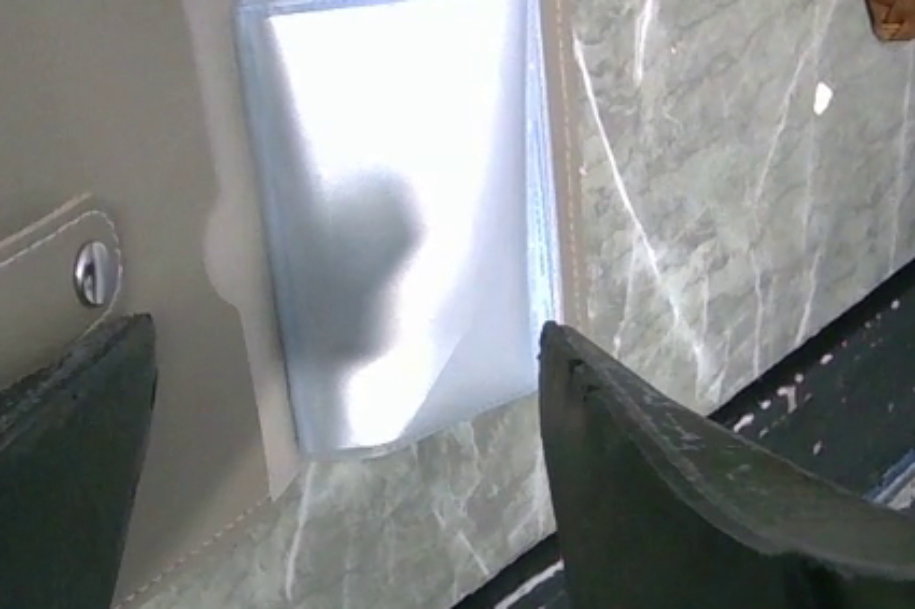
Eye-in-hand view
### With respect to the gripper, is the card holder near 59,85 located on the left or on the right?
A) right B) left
B) left

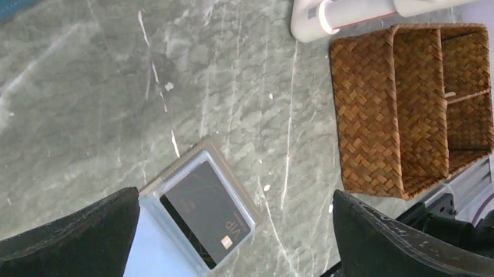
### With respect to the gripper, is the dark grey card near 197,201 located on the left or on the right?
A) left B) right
A) left

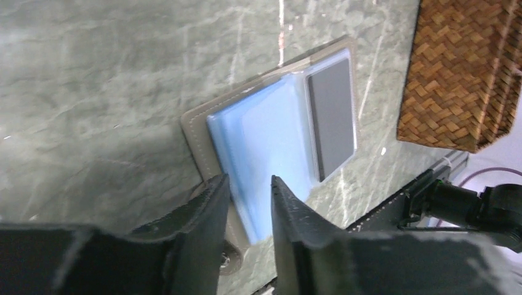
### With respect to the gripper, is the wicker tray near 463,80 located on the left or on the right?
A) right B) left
A) right

